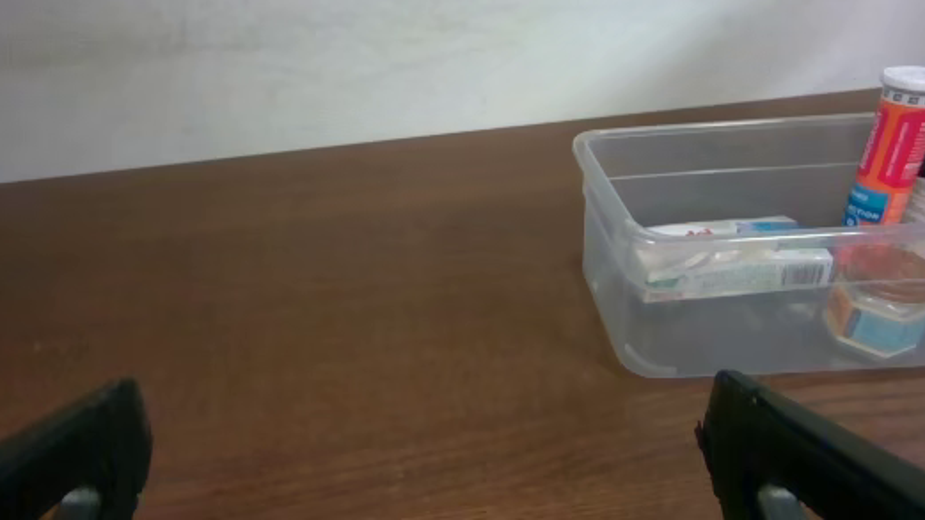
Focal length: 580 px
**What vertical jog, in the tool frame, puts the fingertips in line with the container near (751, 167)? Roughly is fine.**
Down: 7 cm

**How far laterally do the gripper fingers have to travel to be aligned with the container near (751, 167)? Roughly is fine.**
Right: 21 cm

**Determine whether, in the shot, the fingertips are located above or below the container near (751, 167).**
Below

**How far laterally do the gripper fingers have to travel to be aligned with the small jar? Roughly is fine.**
Right: 23 cm

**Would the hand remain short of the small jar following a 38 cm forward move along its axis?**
Nope

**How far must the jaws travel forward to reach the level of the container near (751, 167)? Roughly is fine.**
28 cm

